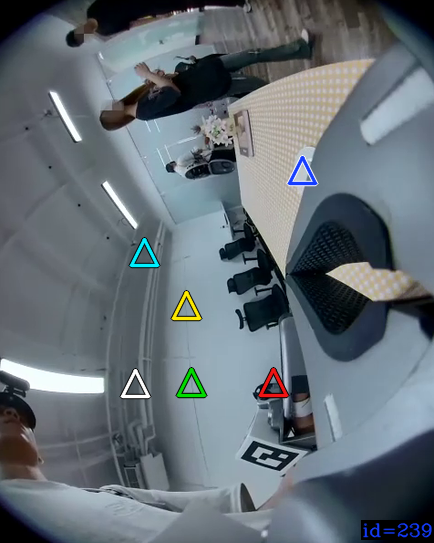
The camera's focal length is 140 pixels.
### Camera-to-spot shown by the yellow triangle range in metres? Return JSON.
{"answer_m": 2.82}

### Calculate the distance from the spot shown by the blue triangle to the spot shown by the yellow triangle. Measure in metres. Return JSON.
{"answer_m": 2.85}

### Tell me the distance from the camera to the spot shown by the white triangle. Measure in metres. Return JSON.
{"answer_m": 2.02}

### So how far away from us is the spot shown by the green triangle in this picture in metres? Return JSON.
{"answer_m": 1.99}

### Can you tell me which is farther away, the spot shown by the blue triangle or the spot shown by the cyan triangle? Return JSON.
{"answer": "spot shown by the cyan triangle"}

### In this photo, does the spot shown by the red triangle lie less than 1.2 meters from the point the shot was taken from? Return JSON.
{"answer": false}

